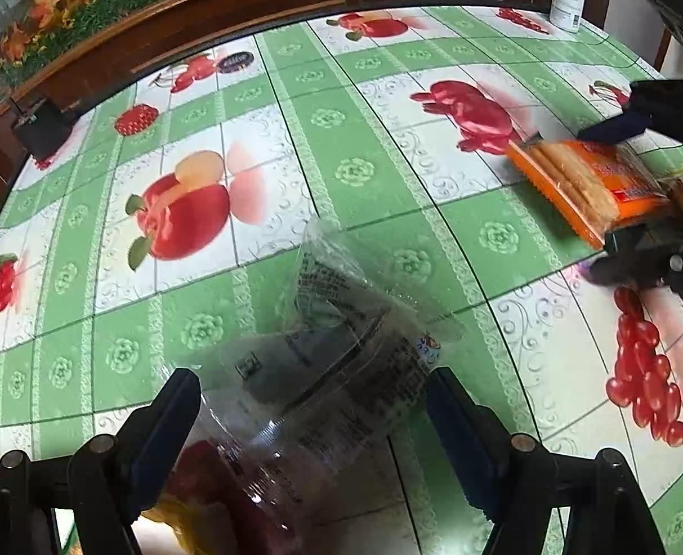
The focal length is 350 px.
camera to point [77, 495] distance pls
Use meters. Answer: 0.045
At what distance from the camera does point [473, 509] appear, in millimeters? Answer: 107
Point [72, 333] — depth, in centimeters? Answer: 15.9
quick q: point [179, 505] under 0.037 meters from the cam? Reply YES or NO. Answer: NO.
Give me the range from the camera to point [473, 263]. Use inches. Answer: 6.2
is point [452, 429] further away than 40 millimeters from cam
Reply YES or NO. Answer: YES.
